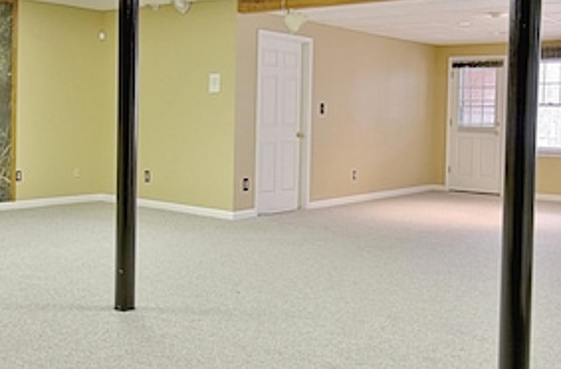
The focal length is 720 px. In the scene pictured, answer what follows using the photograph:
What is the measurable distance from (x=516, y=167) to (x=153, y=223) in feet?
16.2

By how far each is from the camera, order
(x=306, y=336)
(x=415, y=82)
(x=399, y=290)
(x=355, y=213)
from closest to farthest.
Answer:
(x=306, y=336), (x=399, y=290), (x=355, y=213), (x=415, y=82)

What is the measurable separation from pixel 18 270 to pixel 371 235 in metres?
3.25

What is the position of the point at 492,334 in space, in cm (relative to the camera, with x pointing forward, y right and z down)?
(379, 109, 77)

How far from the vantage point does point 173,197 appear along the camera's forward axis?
26.5ft

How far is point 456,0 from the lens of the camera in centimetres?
678

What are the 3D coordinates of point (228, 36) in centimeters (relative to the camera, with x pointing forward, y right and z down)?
(745, -54, -155)

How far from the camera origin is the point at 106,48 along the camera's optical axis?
8.67m

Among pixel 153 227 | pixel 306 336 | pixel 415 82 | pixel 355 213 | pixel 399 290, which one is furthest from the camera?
pixel 415 82

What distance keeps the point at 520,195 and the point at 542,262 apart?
3.29 meters

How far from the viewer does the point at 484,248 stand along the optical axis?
6.28 metres

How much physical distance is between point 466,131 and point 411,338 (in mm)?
7775

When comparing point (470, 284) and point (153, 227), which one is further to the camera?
point (153, 227)

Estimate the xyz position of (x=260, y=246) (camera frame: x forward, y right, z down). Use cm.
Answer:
(605, -17, 51)

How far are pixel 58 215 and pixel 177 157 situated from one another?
4.62ft

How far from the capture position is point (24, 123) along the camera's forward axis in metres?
7.95

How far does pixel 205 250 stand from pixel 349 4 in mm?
2815

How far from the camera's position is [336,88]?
351 inches

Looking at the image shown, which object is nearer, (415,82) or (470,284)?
(470,284)

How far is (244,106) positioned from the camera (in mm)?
7603

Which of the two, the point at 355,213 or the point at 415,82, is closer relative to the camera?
the point at 355,213

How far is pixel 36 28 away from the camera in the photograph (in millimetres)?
7980

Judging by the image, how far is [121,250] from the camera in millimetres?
4016
